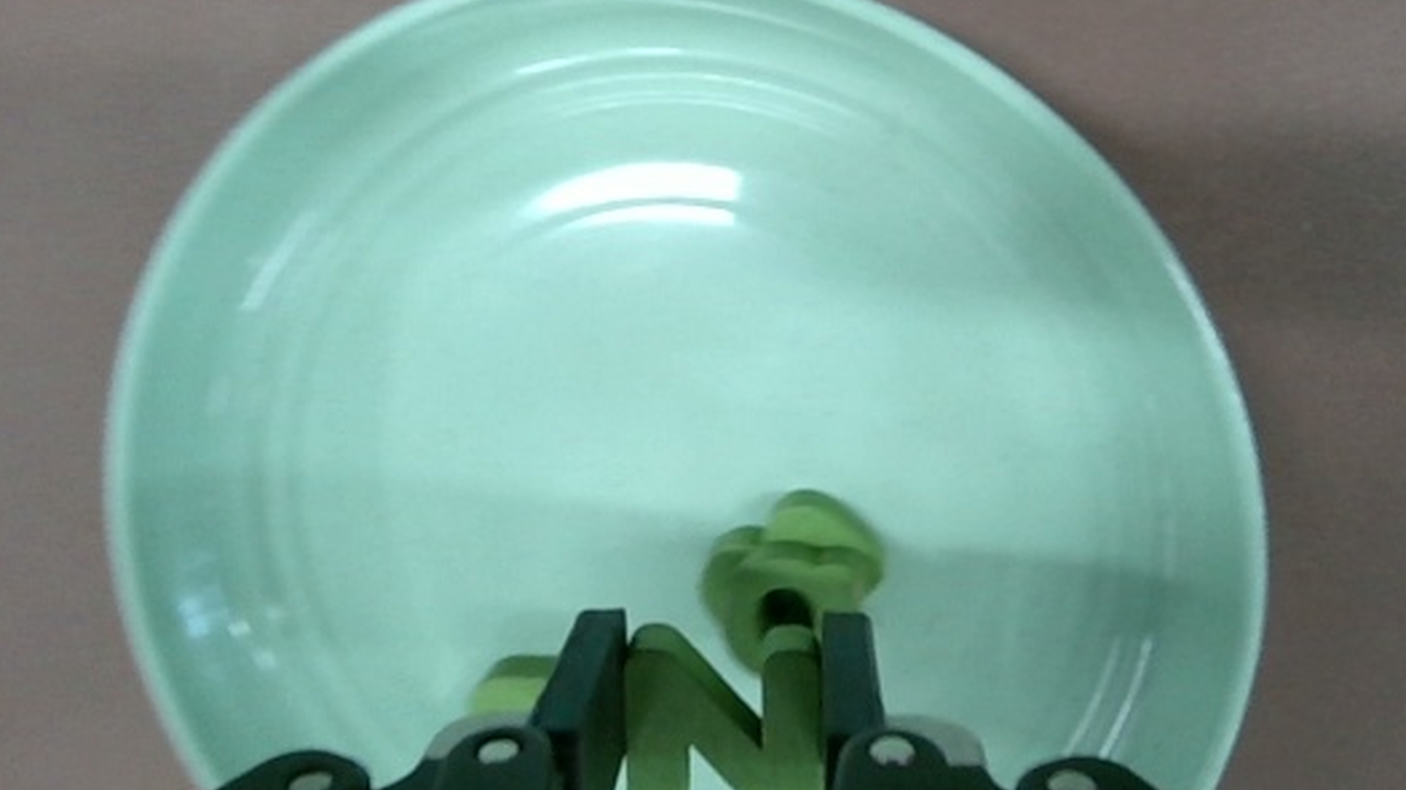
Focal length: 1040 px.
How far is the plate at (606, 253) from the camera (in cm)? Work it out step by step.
Real size ≈ 18.6 cm
Edges: (118, 362), (1234, 390)
Apparent size = sqrt((1234 - 118)^2 + (390 - 362)^2) = 1116 px
Depth = focal length * real size / apparent size = 1040 * 18.6 / 1116 = 17.3 cm
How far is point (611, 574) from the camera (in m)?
0.199
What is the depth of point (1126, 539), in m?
0.177
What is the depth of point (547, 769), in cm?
11.5
